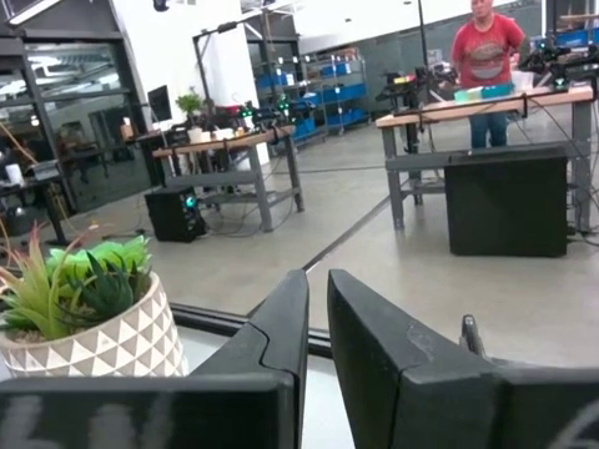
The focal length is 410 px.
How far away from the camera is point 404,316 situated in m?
0.080

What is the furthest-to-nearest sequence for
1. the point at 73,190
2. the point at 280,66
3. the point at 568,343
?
the point at 280,66
the point at 73,190
the point at 568,343

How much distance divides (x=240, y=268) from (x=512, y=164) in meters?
1.716

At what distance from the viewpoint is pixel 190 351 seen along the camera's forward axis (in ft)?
1.499

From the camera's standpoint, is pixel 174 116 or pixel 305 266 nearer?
pixel 305 266

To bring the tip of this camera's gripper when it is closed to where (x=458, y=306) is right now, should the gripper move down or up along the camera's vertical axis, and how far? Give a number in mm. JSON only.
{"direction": "down", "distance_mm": 364}

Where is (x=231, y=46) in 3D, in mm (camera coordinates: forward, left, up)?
(3506, 594, 1548)

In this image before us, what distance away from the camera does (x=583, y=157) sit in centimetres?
218.5

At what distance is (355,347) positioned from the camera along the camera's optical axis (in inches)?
3.29

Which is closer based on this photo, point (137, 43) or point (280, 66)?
point (137, 43)

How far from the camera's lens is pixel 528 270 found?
6.972 ft

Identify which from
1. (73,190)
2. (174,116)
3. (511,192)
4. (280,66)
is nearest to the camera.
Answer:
(511,192)

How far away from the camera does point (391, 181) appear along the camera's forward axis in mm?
2768

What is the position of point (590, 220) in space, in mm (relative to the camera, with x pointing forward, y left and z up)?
(2513, -1765, 27)

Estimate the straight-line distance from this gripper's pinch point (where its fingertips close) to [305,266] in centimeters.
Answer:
249.8

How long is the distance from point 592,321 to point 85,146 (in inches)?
184.17

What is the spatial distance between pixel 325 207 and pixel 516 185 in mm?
1849

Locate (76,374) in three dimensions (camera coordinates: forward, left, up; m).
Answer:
(0.284, 0.160, -0.108)

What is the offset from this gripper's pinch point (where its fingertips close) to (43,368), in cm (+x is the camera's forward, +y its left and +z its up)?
(17.3, 18.9, -8.5)

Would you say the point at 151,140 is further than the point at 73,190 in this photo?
No

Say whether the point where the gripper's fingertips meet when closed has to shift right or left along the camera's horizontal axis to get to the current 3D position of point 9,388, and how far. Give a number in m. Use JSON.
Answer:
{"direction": "left", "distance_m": 0.032}

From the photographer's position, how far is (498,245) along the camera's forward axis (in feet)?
7.337

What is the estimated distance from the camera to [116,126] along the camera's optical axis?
4.675m

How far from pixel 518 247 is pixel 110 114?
4370 mm

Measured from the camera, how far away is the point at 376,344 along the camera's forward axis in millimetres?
70

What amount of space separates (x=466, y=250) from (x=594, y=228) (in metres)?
0.801

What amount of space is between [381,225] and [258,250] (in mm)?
932
